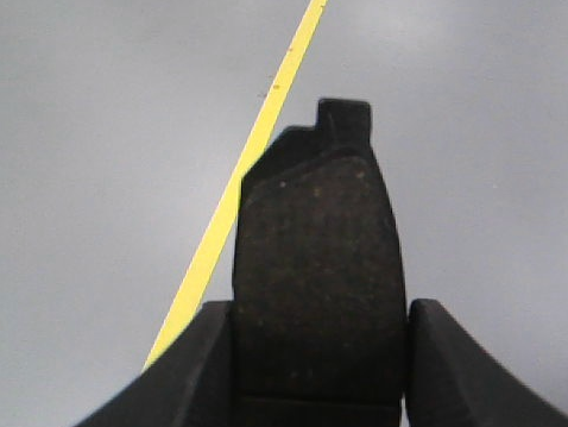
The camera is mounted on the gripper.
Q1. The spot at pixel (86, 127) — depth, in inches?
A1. 47.3 inches.

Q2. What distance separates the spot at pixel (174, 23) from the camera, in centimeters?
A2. 130.2 centimeters.

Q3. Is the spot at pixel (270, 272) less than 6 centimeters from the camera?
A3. No.

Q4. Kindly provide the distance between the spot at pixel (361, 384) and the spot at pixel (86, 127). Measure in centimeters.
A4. 118.3 centimeters.

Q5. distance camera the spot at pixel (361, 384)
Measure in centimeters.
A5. 10.9 centimeters.

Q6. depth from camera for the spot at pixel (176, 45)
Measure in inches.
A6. 49.7 inches.

